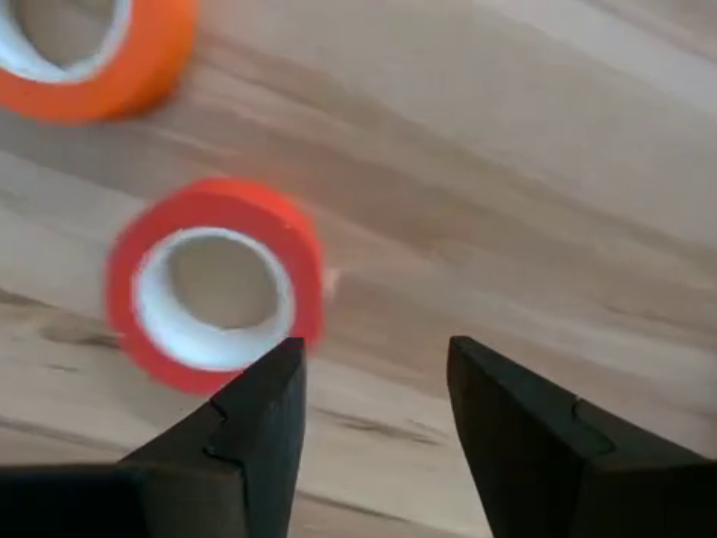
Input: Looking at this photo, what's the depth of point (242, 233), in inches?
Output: Maybe 5.2 in.
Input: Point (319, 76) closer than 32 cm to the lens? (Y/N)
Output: Y.
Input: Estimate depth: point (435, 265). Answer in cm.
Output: 16.7 cm.
